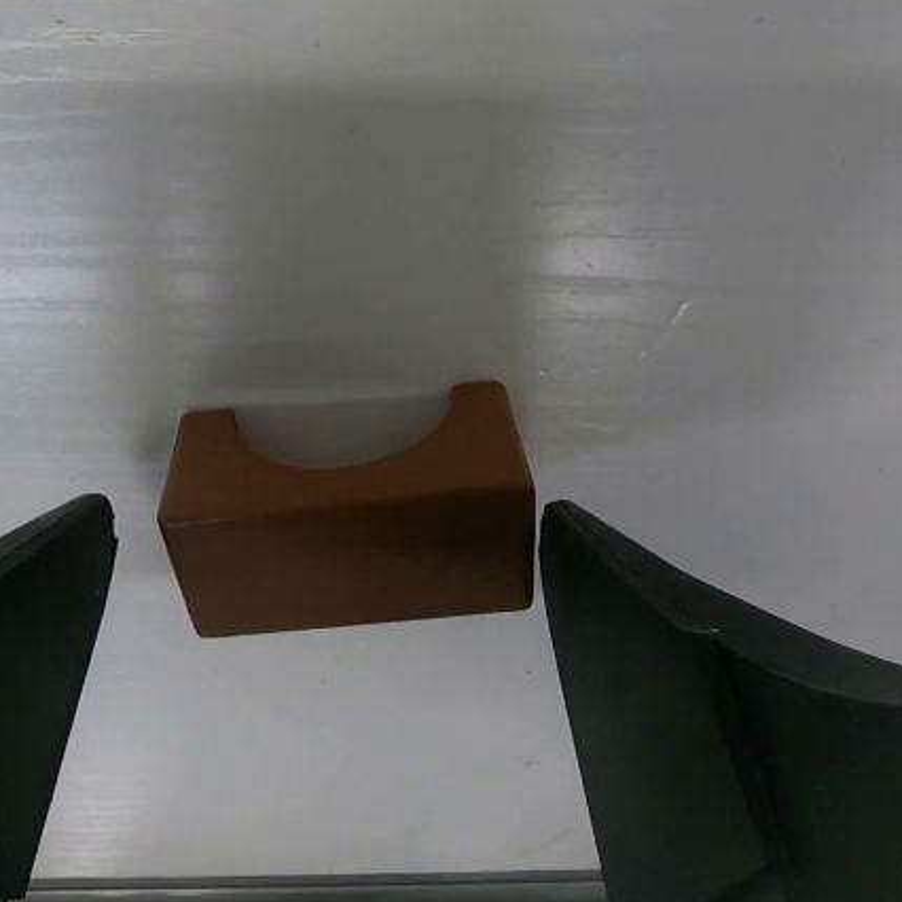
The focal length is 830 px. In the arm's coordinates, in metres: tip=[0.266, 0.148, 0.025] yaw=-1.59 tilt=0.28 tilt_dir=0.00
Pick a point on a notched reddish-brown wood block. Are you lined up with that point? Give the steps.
Notched reddish-brown wood block: at (424, 532)
Going straight down, the gripper lands at: (322, 517)
Error right in the picture ≈ 0.017 m
Error up in the picture ≈ 0.009 m
Picture right, in the arm's axes = (cos(yaw), sin(yaw)) = (cos(-1.59), sin(-1.59)) = (-0.019, -1.000)
Picture up, in the arm's axes = (-sin(yaw), cos(yaw)) = (1.000, -0.019)
Move = error right · picture right + error up · picture up = 0.017 · (-0.019, -1.000) + 0.009 · (1.000, -0.019) = (0.009, -0.017) m
Target = tip + move = (0.266, 0.148) + (0.009, -0.017) = (0.275, 0.131) m
Distance to move = √(0.009² + (-0.017)²) = 0.019 m
Lined up (within 0.02 m)? 0.019 < 0.02, so yes
